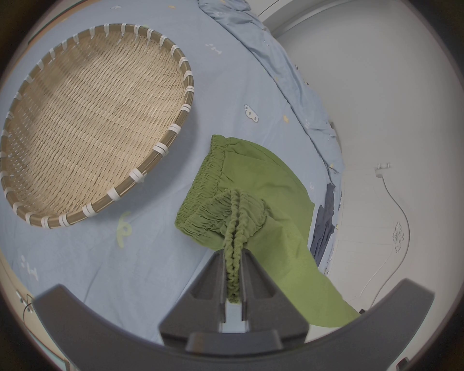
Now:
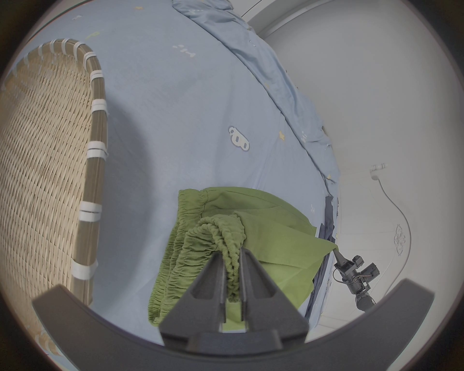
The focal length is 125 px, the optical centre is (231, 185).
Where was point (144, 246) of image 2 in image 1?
[186, 161]
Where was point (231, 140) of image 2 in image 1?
[245, 113]
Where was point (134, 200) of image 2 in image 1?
[185, 132]
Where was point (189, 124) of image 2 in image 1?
[219, 98]
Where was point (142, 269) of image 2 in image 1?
[181, 176]
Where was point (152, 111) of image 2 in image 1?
[197, 87]
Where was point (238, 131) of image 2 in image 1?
[250, 108]
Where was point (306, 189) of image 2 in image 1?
[306, 167]
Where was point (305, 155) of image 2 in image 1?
[308, 140]
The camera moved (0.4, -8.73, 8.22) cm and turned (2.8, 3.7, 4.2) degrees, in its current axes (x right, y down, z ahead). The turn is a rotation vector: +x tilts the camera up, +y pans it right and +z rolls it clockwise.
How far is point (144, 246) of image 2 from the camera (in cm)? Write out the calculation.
In image 1: (186, 161)
Lens distortion: too large to triangulate
Depth by eye ~ 10.6 cm
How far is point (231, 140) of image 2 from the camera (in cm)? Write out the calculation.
In image 1: (245, 113)
Lens distortion: too large to triangulate
Depth by eye ~ 20.7 cm
